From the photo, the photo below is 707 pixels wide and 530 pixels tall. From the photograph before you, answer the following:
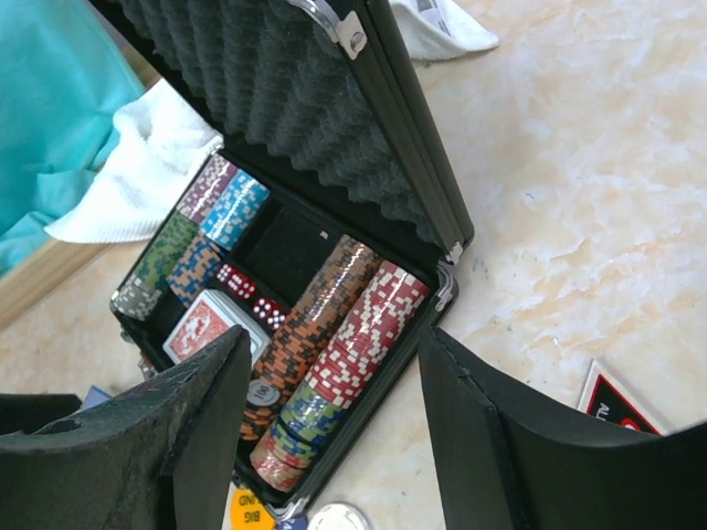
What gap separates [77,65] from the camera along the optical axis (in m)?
0.531

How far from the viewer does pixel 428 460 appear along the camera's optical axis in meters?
0.321

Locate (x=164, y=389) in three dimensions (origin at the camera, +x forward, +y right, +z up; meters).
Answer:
(0.092, -0.037, -0.024)

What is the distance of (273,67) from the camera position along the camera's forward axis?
263 millimetres

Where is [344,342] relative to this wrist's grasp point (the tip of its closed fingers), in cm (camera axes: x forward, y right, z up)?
(17.8, -0.1, -3.2)

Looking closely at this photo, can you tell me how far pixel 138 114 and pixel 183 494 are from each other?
536mm

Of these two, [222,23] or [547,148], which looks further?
[547,148]

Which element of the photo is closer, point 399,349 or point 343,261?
point 399,349

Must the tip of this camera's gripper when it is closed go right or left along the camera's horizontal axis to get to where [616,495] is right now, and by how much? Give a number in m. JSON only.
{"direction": "right", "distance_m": 0.033}

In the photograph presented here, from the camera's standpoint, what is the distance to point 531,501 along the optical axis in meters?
0.063

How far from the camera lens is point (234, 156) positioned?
1.505ft

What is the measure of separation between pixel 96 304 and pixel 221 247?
0.723 feet

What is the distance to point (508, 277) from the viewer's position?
339mm

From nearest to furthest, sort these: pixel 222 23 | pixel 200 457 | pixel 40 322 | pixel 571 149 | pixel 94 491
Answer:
pixel 94 491 < pixel 200 457 < pixel 222 23 < pixel 571 149 < pixel 40 322

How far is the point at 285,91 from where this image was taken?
0.940 feet

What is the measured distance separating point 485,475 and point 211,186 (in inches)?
16.56

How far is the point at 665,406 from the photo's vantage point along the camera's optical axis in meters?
0.272

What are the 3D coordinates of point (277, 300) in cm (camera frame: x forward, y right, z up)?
(40.0, -6.3, -3.0)

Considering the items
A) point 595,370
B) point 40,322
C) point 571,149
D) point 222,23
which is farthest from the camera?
point 40,322

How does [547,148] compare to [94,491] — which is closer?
[94,491]

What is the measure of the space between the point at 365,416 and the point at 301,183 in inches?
7.76

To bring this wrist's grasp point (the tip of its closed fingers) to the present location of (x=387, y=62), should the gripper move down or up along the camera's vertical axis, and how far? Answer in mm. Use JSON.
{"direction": "up", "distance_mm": 100}

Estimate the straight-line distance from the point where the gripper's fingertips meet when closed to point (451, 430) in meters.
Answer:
0.053

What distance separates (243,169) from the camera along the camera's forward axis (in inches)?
17.58

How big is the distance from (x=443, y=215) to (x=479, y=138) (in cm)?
14.9

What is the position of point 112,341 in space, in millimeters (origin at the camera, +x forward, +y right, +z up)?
(513, -262, -83)

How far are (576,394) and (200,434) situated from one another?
26.5 cm
